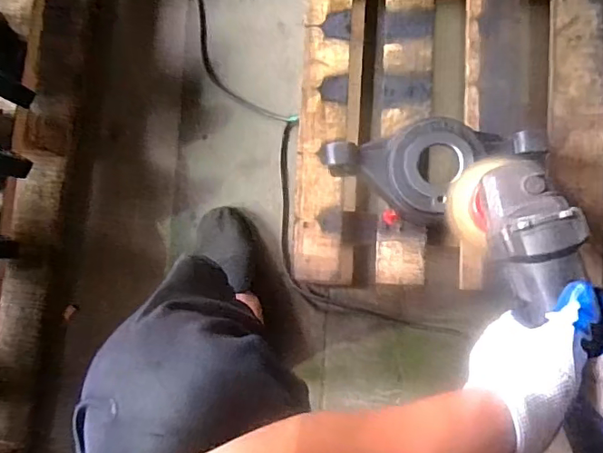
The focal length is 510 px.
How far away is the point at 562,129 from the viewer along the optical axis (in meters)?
0.623

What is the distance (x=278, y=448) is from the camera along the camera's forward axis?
24.1 centimetres

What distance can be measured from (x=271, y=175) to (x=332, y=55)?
198 mm

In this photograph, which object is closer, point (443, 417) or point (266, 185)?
point (443, 417)

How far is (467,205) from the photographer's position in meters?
0.508

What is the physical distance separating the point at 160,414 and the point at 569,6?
0.657 metres

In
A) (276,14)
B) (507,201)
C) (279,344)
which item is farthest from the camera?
(276,14)

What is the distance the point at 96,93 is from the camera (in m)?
0.797

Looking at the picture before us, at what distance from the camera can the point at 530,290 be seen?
413mm

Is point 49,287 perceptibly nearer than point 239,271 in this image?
No

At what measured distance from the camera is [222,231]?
2.324ft

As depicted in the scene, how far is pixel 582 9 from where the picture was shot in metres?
0.629

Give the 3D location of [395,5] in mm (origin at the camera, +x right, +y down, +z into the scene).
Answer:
(119, -279, 647)

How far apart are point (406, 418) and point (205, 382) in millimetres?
116

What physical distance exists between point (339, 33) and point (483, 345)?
1.440 feet

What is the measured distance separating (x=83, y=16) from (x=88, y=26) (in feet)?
0.053

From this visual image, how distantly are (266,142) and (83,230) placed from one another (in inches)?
12.40

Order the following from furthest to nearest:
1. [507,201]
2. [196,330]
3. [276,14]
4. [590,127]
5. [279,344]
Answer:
[276,14] → [279,344] → [590,127] → [507,201] → [196,330]

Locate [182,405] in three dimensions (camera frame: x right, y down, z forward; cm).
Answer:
(-6.1, 9.2, 26.3)

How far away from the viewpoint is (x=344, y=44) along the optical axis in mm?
659

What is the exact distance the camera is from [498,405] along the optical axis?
307 millimetres

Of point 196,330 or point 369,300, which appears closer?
point 196,330

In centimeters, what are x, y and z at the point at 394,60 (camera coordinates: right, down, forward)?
(11.7, -20.8, 64.2)
